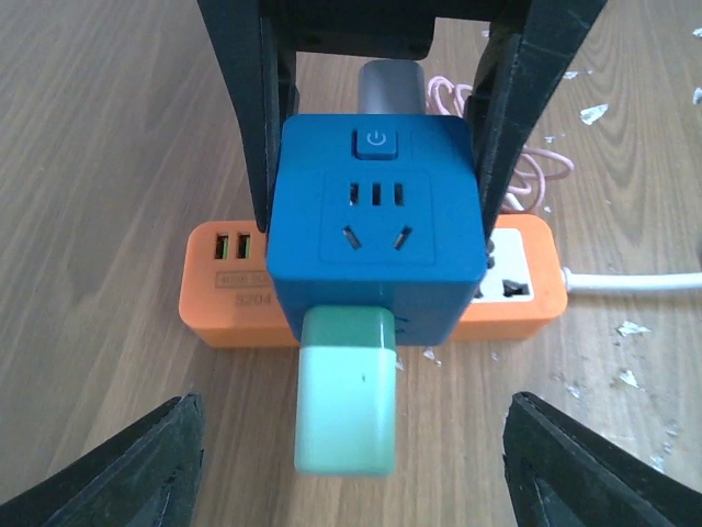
On a mirror-reversed display of this view, which side of the blue cube socket would the orange power strip show up on, right or left?
A: left
B: right
-> B: right
Which direction should the orange power strip be nudged, left or right, to bring it sideways toward the blue cube socket in the picture?
A: left
B: right
-> B: right
If you crop this photo a little at a time from the bottom edge, which of the blue cube socket or the orange power strip gets cut off first?
A: the blue cube socket
B: the orange power strip
-> B: the orange power strip
